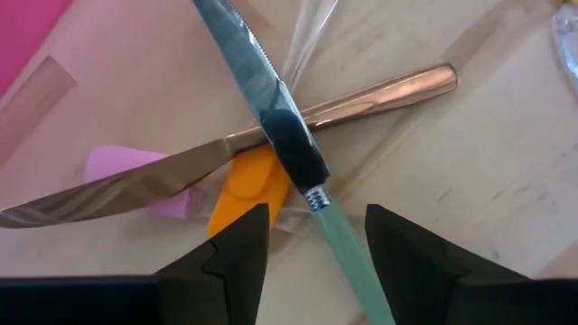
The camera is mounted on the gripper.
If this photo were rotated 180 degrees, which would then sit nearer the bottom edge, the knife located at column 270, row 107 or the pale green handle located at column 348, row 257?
the knife
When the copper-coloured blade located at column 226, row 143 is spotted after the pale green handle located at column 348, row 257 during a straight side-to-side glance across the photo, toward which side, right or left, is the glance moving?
left
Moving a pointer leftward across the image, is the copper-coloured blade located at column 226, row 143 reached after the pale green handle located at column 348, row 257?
yes
